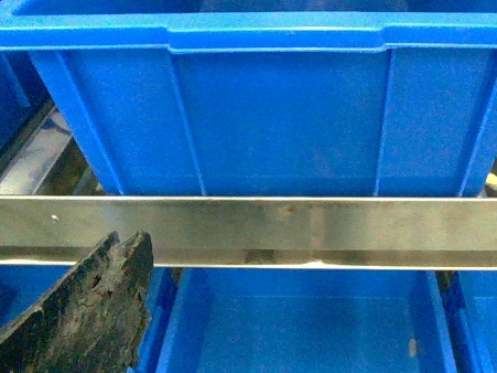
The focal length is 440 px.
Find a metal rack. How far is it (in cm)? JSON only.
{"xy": [36, 210], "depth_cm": 32.7}
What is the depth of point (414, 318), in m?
0.819
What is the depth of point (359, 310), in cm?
86.0
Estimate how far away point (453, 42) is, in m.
0.247
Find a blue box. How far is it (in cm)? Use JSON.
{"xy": [259, 339], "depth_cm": 82.3}
